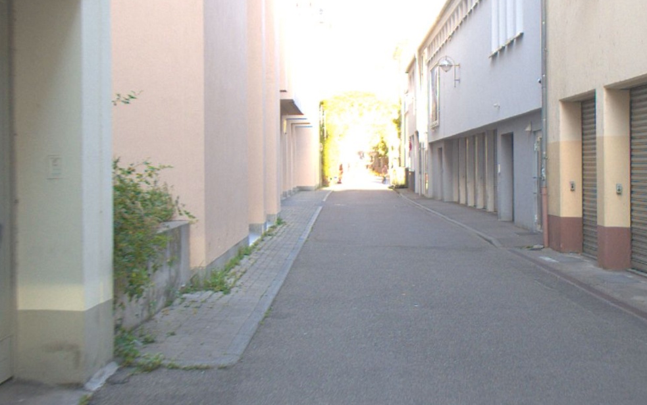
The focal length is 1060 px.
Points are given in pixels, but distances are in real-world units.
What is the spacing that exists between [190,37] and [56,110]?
596 centimetres

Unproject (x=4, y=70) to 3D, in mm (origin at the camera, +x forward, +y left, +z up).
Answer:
(7104, 2130, 838)

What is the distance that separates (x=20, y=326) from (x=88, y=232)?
753 mm

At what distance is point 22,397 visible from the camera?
22.2 feet

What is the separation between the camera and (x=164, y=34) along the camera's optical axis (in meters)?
13.1

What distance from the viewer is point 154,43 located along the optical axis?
42.8 feet

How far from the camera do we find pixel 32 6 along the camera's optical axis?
7.28 m

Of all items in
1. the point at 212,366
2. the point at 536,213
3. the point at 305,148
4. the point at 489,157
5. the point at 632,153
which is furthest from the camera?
the point at 305,148

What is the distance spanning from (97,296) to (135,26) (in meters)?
6.15

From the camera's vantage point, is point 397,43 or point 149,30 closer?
point 149,30

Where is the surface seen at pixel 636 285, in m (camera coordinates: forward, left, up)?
(14.62, -4.31, -1.09)

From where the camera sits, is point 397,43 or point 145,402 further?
point 397,43

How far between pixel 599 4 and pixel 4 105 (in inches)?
500

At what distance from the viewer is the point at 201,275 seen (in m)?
13.1

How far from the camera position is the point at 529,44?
24.1m

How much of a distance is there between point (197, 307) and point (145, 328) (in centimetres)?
160

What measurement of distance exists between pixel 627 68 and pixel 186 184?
7004mm

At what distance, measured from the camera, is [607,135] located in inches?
680

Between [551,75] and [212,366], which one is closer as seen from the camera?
[212,366]

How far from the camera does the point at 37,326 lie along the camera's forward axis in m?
7.37

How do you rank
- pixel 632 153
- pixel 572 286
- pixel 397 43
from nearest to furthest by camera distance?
pixel 572 286 < pixel 632 153 < pixel 397 43

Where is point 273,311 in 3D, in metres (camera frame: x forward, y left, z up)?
(11.67, 0.55, -1.13)

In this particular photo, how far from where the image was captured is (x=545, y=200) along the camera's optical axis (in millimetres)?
21707
